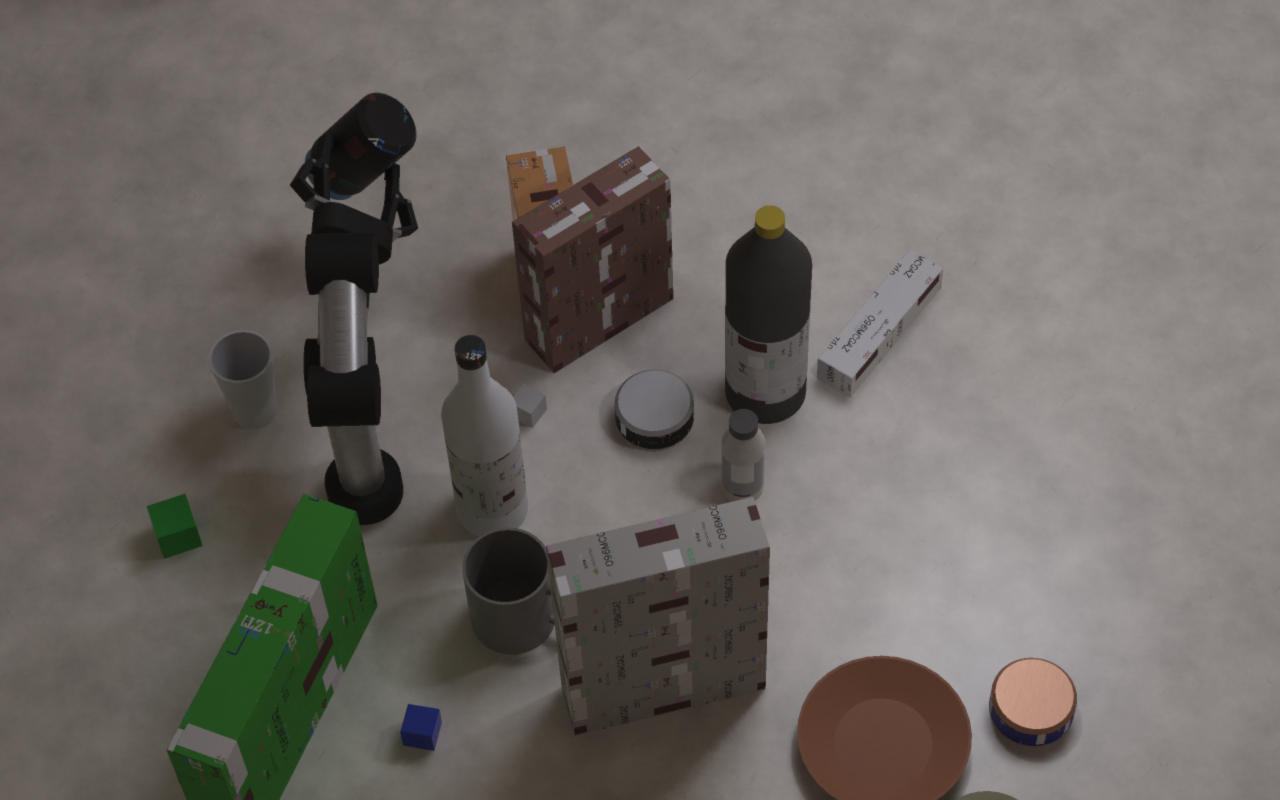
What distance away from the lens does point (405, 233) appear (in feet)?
9.32

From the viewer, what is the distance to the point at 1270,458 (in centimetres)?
282.0

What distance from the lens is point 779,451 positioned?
111.82 inches

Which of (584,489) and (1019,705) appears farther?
(584,489)

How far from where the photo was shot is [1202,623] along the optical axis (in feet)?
8.91

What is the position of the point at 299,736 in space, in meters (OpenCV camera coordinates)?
(-0.337, 0.333, 2.633)

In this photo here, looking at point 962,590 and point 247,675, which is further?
point 962,590

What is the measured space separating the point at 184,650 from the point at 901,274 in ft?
2.86

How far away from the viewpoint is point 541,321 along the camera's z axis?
2839 mm

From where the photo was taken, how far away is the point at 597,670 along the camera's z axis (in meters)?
2.56

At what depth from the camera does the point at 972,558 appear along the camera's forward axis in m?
2.76

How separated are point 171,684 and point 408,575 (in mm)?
266

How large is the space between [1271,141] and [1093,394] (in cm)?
41.6

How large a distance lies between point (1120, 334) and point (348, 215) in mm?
850

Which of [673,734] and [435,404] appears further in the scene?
[435,404]

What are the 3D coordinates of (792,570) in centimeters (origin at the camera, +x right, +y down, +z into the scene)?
(15.8, 17.7, 276.1)

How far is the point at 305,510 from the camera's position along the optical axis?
2.59 m
